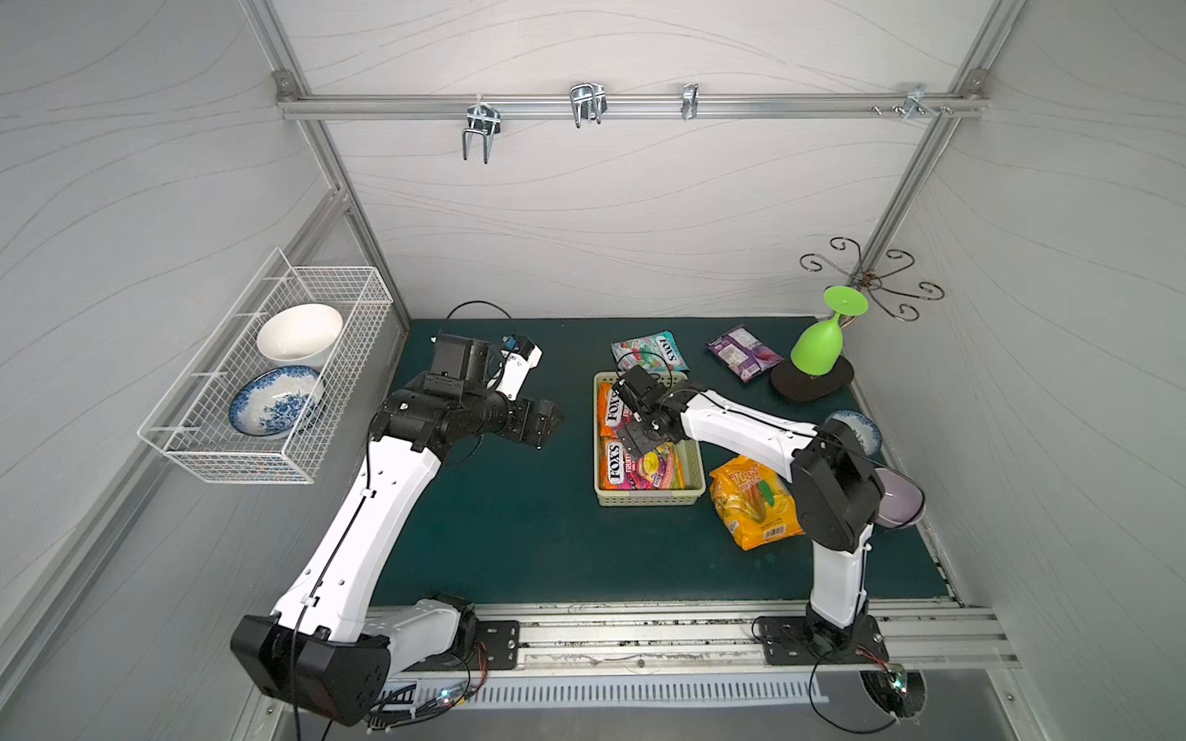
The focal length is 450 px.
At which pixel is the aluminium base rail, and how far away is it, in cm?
(580, 636), 76.6 cm
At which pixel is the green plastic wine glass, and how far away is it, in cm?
(817, 349), 87.3 cm
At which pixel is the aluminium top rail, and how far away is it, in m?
(590, 106), 0.790 m
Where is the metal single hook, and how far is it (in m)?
(689, 108), 0.803 m
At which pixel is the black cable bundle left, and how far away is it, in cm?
(389, 712), 69.0 cm
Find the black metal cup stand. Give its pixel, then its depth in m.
(865, 282), 0.878 m
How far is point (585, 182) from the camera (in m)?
0.976
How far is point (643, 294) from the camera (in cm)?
120.2
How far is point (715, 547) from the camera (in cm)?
85.9
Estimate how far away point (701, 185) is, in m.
0.981
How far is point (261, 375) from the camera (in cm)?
64.8
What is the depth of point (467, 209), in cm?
102.0
